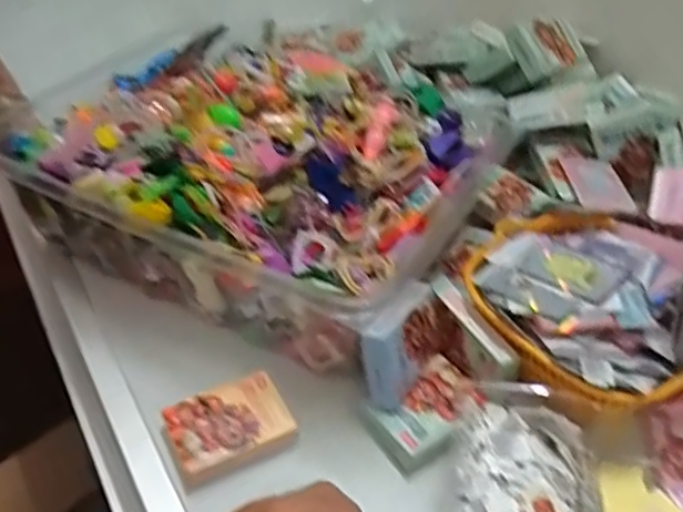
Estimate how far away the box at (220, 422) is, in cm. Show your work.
Opposite edges: (170, 451), (284, 402)
Physical size ≈ 9.8 cm
Size in the image = sqrt((284 - 170)^2 + (451 - 402)^2) = 124 px
Focal length ≈ 680 px
Depth = focal length * physical size / size in the image = 680 * 9.8 / 124 = 53.7 cm
